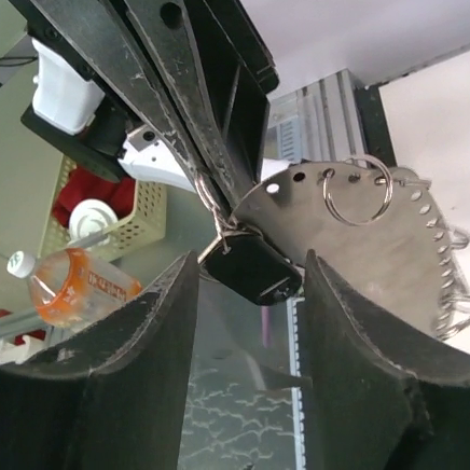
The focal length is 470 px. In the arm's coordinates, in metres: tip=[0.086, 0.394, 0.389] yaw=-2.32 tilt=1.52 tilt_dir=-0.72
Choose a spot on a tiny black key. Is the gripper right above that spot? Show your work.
Tiny black key: at (251, 267)
Where the gripper would land: (255, 268)
Offset right in the picture ~ -0.002 m
Offset up in the picture ~ 0.002 m
Picture right, in the arm's axes = (cos(yaw), sin(yaw)) = (cos(-2.32), sin(-2.32)) = (-0.681, -0.732)
Picture up, in the arm's axes = (-sin(yaw), cos(yaw)) = (0.732, -0.681)
Move = offset right * picture right + offset up * picture up = -0.002 * (-0.681, -0.732) + 0.002 * (0.732, -0.681) = (0.003, 0.000) m
Goal = tip + move = (0.086, 0.394) + (0.003, 0.000) = (0.089, 0.394) m
Distance to move = sqrt(0.003**2 + 0.000**2) = 0.003 m
Lined up (within 0.02 m)? 0.003 < 0.02, so yes
